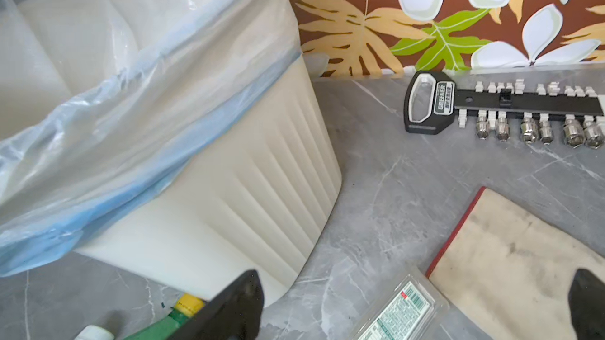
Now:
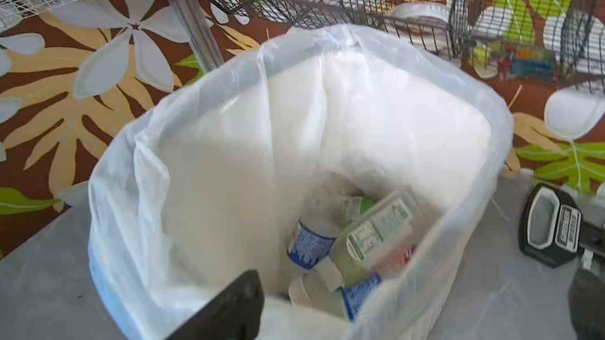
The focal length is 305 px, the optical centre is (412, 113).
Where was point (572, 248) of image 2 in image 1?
[449, 112]
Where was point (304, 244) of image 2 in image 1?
hidden
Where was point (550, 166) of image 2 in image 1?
[426, 55]
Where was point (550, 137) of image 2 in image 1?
[413, 24]
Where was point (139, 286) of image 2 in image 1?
out of view
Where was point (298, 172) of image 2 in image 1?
hidden
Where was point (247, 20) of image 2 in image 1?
out of view
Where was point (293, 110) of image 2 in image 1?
[83, 41]
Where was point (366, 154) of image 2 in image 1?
hidden
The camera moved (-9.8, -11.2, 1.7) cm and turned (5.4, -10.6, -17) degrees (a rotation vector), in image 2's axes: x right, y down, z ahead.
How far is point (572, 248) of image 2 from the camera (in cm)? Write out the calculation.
Match in image 1: (449, 112)
Lens distortion: small, but non-square pixels can throw off triangulation
Depth ≈ 44.5 cm
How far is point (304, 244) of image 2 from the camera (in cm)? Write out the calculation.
Match in image 1: hidden, so can't triangulate
Depth ≈ 37.4 cm
